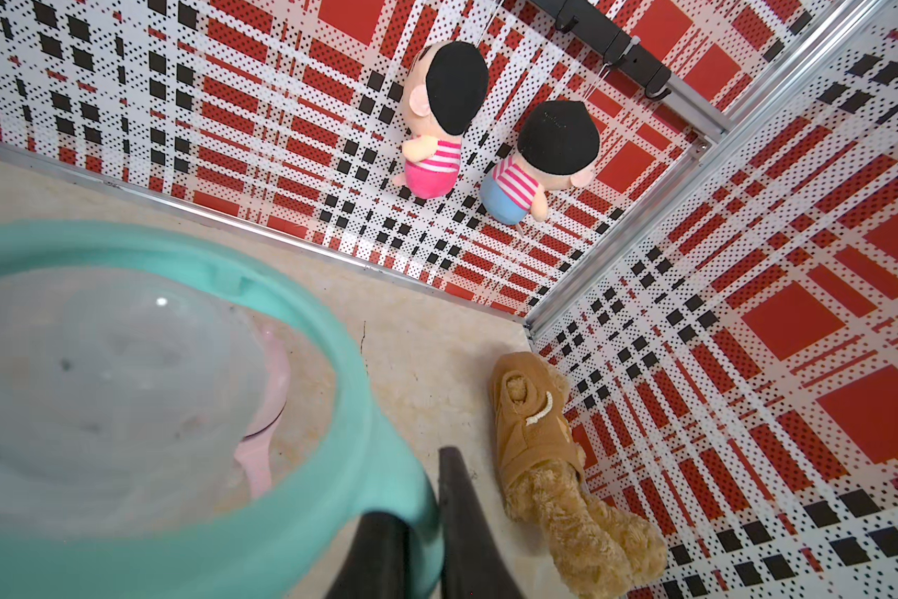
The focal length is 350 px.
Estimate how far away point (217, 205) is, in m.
0.591
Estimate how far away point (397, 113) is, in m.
0.512
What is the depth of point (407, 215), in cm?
63.4
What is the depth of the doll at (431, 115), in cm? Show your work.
Actual size ≈ 8.3 cm
Edges: (401, 105), (467, 128)
Apparent size = sqrt((467 - 401)^2 + (128 - 105)^2) = 70 px
Depth = focal length * actual size / apparent size = 350 * 8.3 / 70 = 41.5 cm
